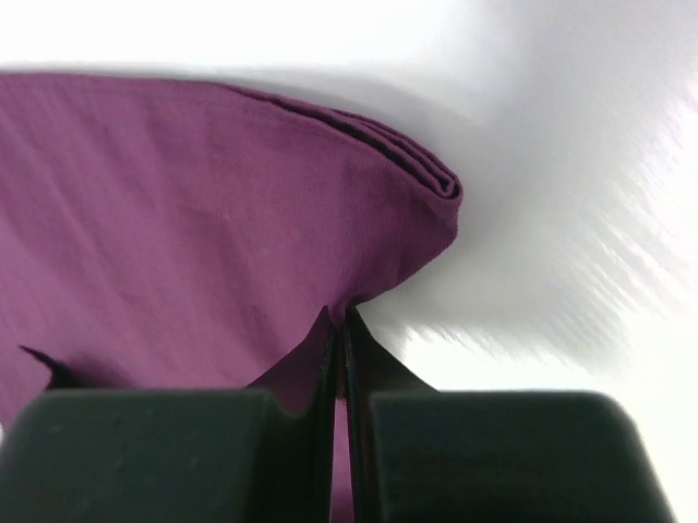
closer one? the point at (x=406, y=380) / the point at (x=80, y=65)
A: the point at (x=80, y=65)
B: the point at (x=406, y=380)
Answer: B
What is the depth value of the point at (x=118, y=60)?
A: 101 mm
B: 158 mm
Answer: B
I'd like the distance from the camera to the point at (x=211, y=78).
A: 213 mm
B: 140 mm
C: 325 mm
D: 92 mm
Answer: B
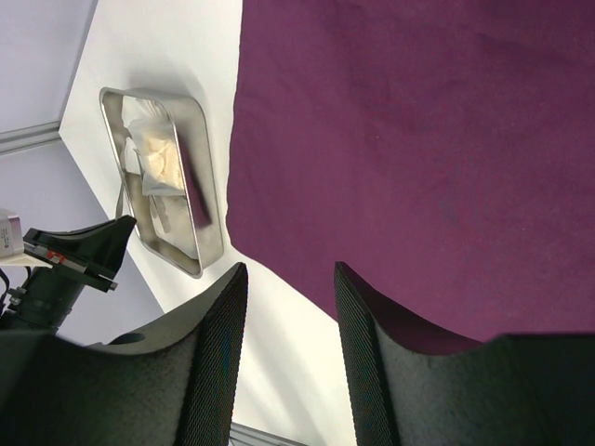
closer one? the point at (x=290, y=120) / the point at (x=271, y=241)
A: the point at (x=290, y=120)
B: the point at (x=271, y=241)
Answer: A
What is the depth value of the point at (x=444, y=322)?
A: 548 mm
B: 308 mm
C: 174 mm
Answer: B
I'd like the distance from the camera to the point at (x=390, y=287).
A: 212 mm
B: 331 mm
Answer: B
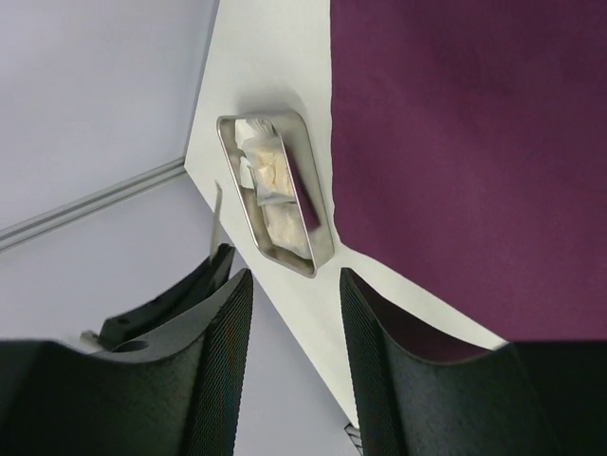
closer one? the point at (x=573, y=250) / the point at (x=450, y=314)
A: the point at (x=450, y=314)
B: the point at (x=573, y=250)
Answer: B
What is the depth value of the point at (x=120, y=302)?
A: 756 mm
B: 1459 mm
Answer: A
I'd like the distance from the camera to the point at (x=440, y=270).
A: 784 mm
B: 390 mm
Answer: B
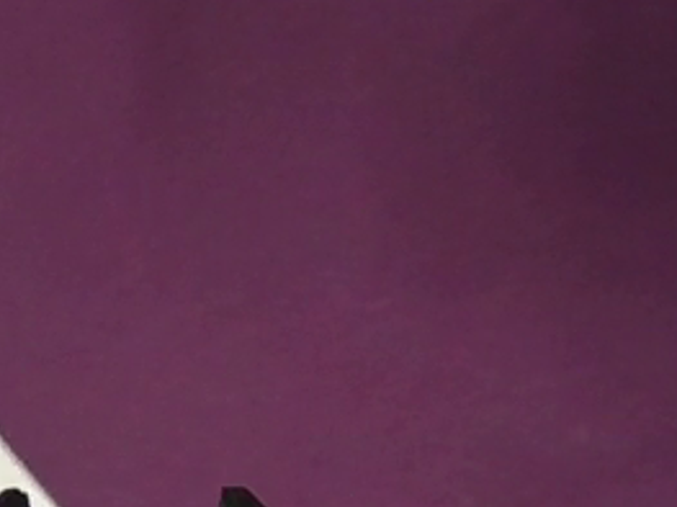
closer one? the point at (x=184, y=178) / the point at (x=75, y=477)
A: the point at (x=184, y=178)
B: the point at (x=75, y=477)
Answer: A
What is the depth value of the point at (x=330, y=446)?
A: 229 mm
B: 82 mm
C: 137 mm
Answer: A
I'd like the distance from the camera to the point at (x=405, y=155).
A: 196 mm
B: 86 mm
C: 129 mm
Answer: A
